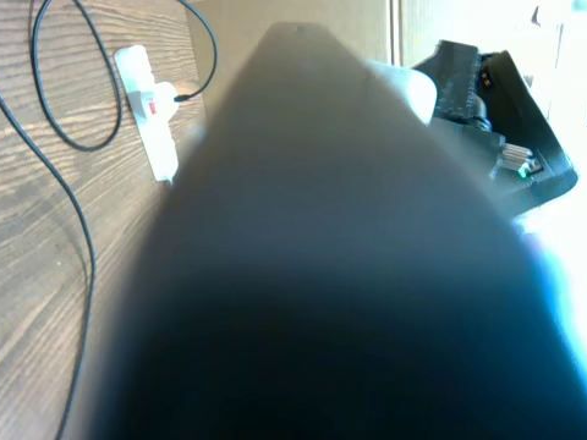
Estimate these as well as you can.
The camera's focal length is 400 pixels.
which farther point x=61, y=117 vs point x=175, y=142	Point x=175, y=142.
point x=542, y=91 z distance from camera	0.879 meters.
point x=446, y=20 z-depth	0.835 meters.
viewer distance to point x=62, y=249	0.402 meters.
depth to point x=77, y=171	0.437 meters.
